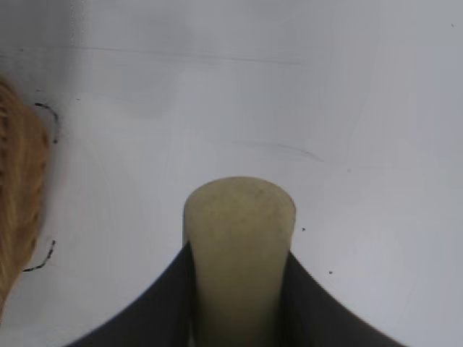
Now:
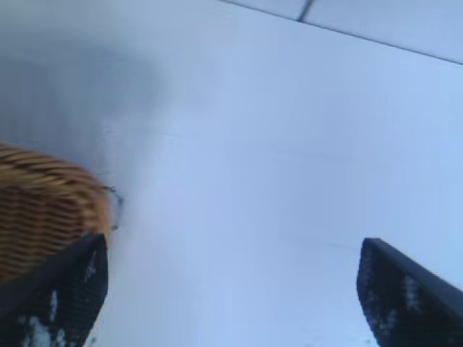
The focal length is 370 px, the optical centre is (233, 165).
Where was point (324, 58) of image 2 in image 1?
out of view
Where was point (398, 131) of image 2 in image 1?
[336, 25]
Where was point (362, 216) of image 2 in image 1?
[302, 110]
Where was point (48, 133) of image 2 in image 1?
out of view
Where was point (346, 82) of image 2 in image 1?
out of view
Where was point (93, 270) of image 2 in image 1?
on the gripper
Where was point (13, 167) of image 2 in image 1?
out of view
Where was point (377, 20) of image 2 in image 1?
out of view
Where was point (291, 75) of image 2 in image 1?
out of view
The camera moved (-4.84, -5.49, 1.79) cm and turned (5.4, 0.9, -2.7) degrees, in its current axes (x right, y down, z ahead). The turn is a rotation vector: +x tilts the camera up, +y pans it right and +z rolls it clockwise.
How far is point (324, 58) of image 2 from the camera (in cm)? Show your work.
Match in image 1: out of view, so can't triangulate
Depth by eye ≈ 30.4 cm
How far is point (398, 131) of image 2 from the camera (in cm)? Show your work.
Match in image 1: (336, 25)
Lens distortion: small
Corrected for the turn = (336, 25) rotated by (-5.4, -0.9, 2.7) degrees = (332, 69)
Parallax in x = 332 − 398 = -66 px
Pixels from centre = 332 − 233 = 99 px
Depth = (focal length × move right − pixels from centre × move ahead) ÷ parallax = (370 × (-4.84) − 99 × 1.79) ÷ (-66) = (-1790.8 − 177.21) ÷ (-66) = -1968.01 ÷ (-66) = 29.8 cm
